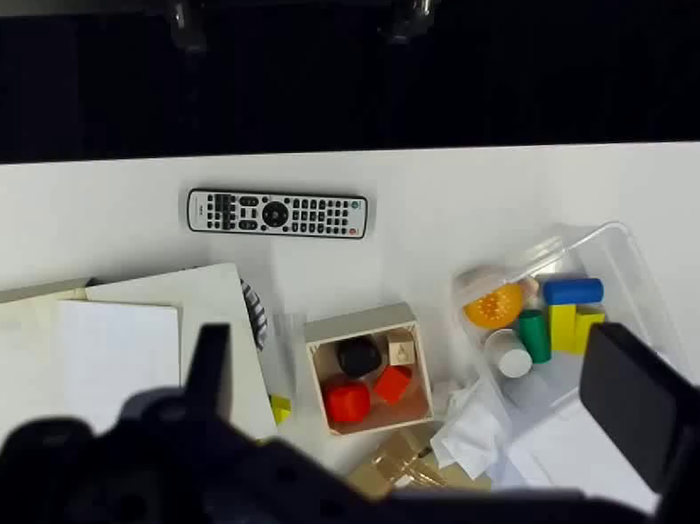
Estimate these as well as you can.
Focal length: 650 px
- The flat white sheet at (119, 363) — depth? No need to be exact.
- approx. 29in
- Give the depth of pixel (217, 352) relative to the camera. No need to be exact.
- approx. 5in
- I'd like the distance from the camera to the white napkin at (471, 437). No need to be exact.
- approx. 32in
